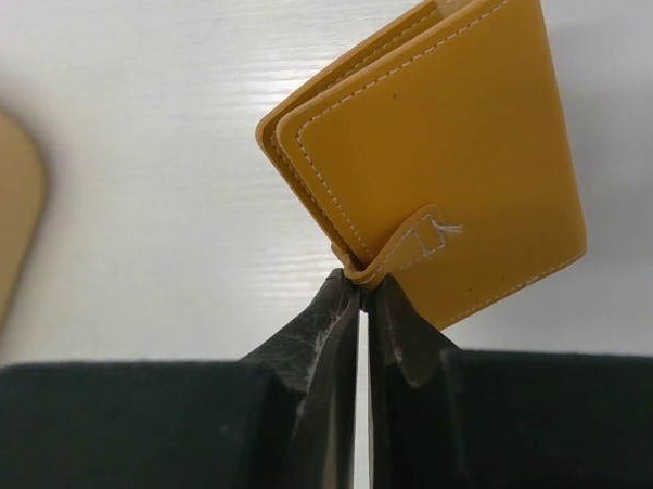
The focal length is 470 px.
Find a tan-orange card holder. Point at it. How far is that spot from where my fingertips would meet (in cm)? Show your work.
Where the fingertips would meet: at (364, 284), depth: about 14.9 cm
Tan-orange card holder: at (412, 142), depth: about 11.7 cm
Ahead = object depth - fingertip depth = 11.7 - 14.9 = -3.2 cm
Right of the fingertips: about 1.2 cm
Down from the fingertips: about -3.9 cm
Straight-line distance = sqrt(ahead^2 + right^2 + down^2) = sqrt((-3.2)^2 + 1.2^2 + (-3.9)^2) = 5.2 cm
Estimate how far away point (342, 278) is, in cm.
13.2
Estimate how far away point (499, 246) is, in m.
0.136
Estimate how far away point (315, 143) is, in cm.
11.3
